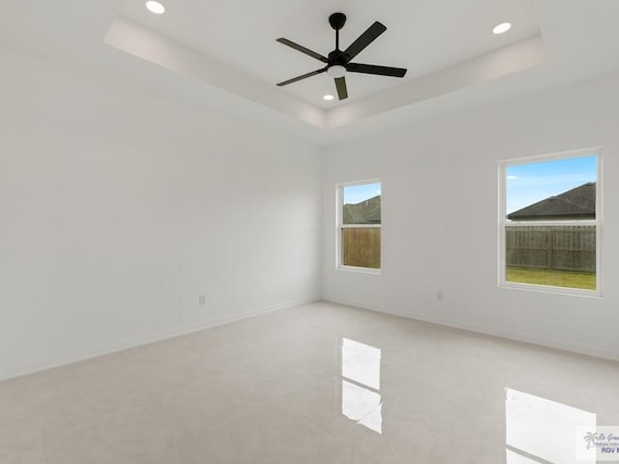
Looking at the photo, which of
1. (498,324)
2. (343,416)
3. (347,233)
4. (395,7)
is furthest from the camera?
(347,233)

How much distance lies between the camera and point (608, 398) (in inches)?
95.6

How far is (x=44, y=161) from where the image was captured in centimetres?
292

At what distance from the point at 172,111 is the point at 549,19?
367 cm

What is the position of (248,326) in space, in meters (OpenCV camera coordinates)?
(-0.79, 1.23, 4.21)

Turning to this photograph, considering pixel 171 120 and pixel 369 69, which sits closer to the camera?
pixel 369 69

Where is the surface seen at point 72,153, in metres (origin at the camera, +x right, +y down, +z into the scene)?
(-2.25, -0.75, 3.07)

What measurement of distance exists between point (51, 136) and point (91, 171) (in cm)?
42

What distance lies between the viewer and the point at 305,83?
3995 mm

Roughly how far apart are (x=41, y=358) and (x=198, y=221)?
2.00 m

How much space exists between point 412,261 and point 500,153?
175cm

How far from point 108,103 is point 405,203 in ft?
12.6

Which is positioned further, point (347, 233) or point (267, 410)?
point (347, 233)

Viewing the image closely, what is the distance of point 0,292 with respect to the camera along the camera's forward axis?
8.88 feet

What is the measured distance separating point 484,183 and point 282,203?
2.82 meters

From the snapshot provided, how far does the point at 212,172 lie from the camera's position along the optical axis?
4.21 meters

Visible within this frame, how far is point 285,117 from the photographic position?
4.39 metres

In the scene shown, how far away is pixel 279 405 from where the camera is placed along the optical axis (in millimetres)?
2315

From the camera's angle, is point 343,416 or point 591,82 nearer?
point 343,416

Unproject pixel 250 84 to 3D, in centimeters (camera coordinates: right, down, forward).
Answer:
(-70, -176, 386)

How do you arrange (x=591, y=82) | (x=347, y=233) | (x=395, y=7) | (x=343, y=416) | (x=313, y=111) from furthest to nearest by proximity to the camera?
(x=347, y=233) > (x=313, y=111) > (x=591, y=82) > (x=395, y=7) > (x=343, y=416)

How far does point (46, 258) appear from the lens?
9.62 ft

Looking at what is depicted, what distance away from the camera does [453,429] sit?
2.04m
